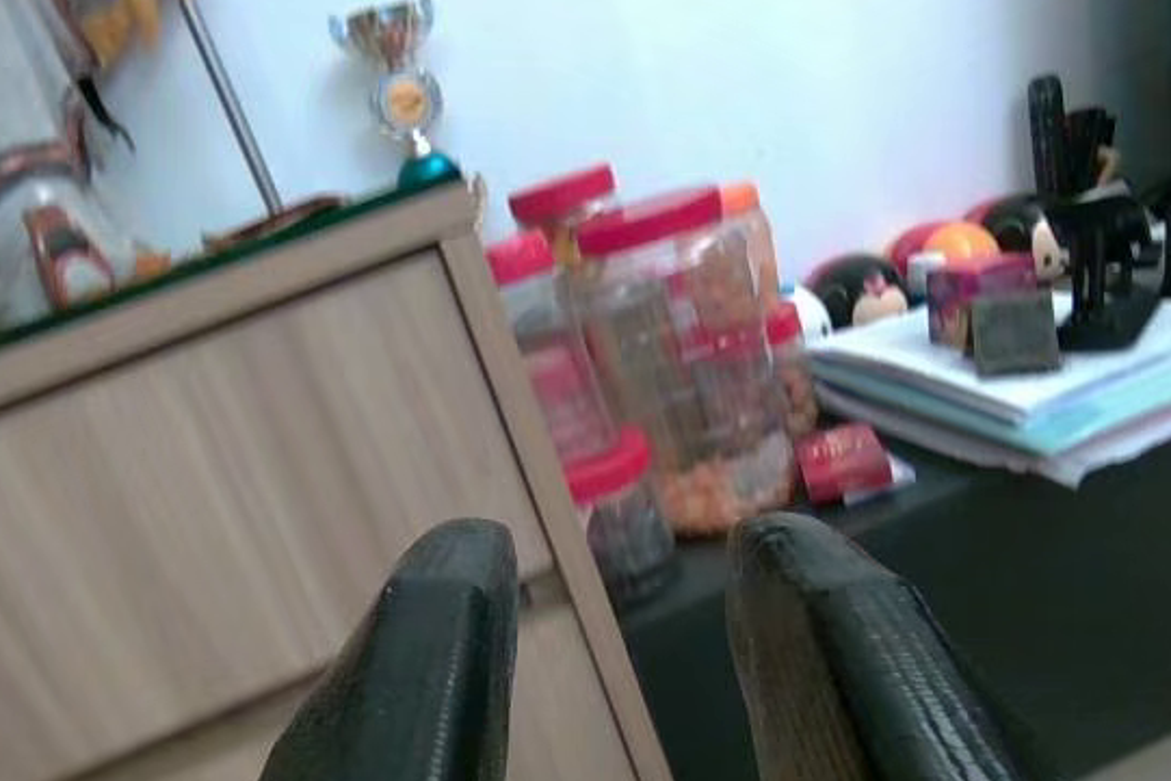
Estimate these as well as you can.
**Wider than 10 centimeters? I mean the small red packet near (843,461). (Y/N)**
N

